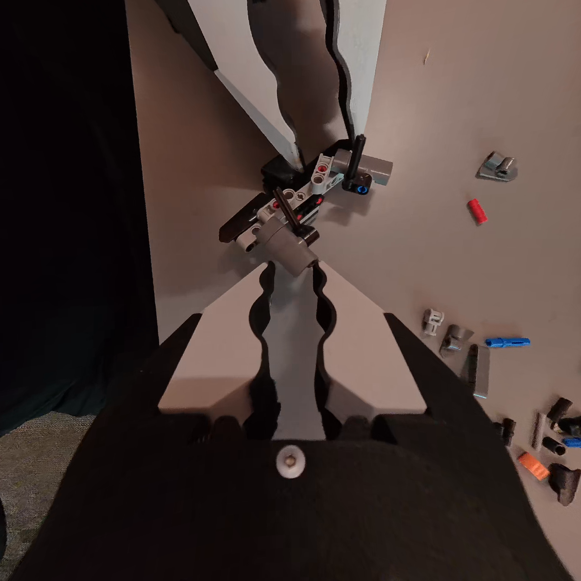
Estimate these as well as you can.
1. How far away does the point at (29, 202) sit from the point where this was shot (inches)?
Approximately 5.9 in.
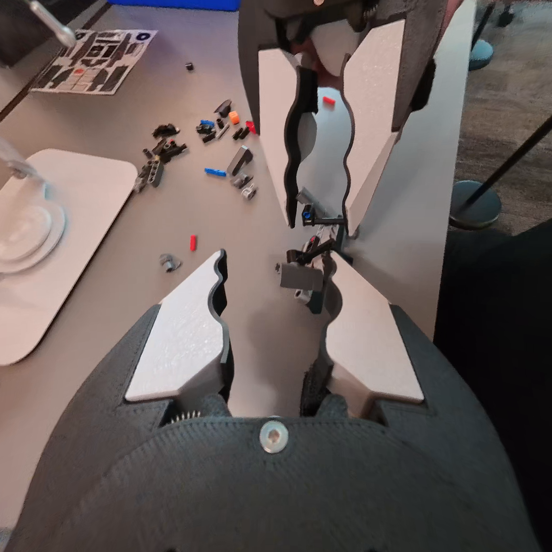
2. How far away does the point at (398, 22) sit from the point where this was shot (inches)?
Approximately 3.8 in.
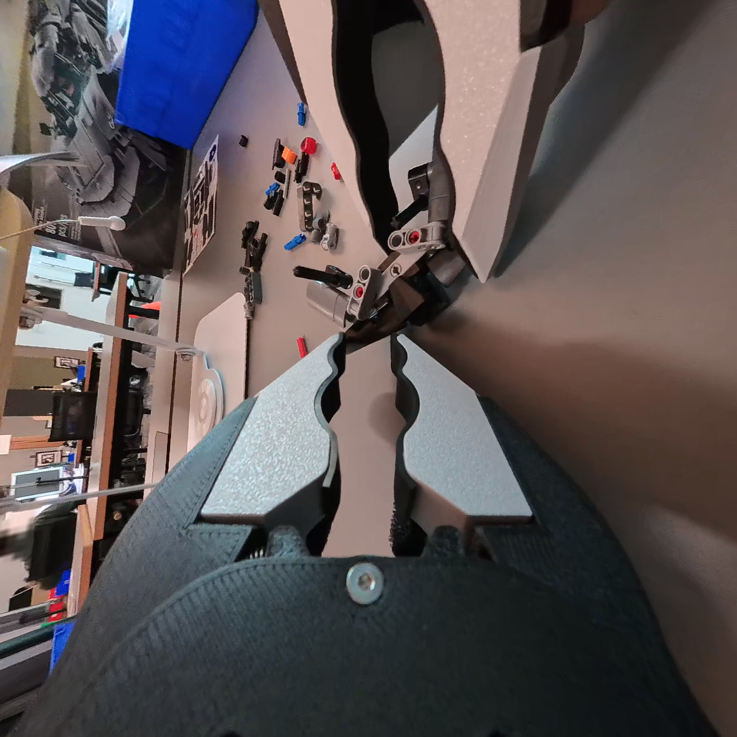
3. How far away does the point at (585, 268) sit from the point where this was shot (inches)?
Approximately 3.9 in.
